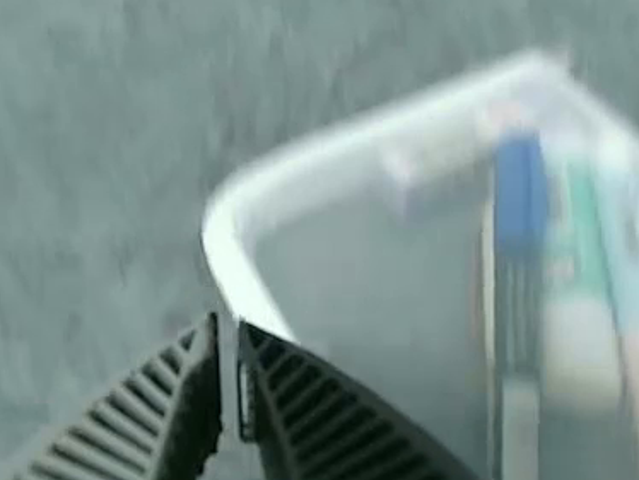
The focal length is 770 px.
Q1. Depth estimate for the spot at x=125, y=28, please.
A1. It's about 11.6 in away.

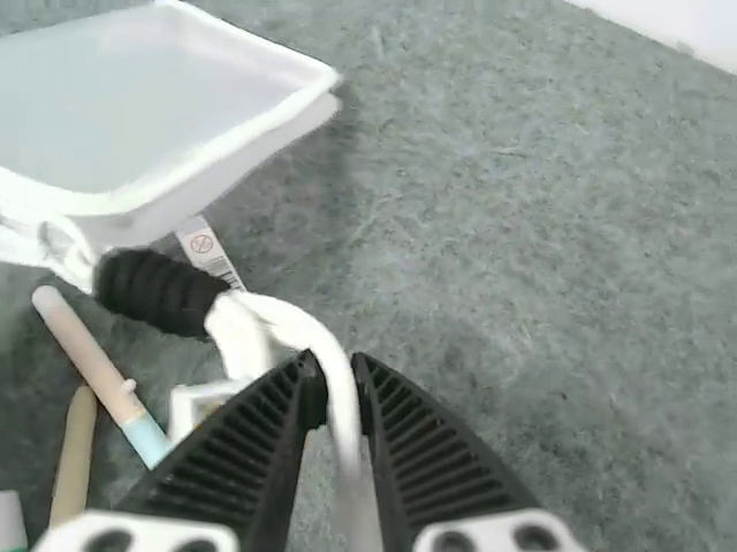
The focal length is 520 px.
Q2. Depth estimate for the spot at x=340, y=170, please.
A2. It's about 11.5 in away.

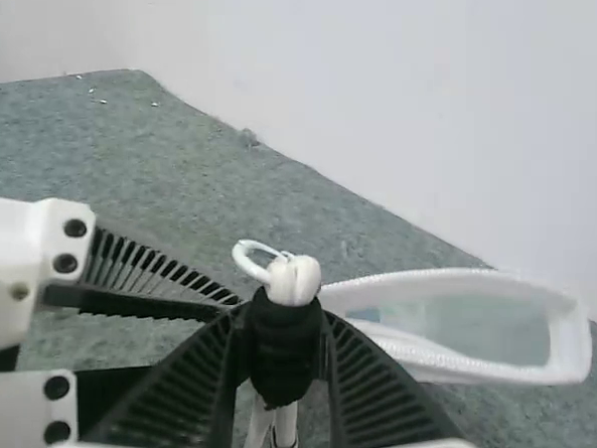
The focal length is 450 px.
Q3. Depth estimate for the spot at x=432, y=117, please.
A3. It's about 18.0 in away.

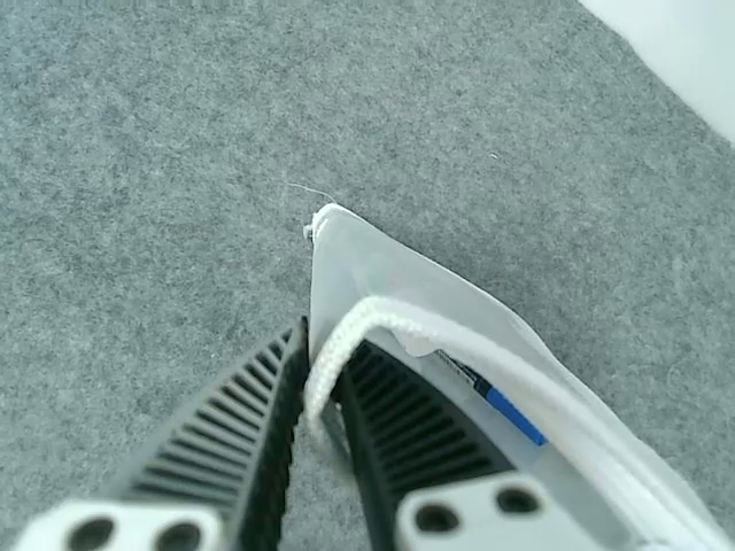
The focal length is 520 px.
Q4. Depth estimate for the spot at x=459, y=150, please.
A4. It's about 12.9 in away.

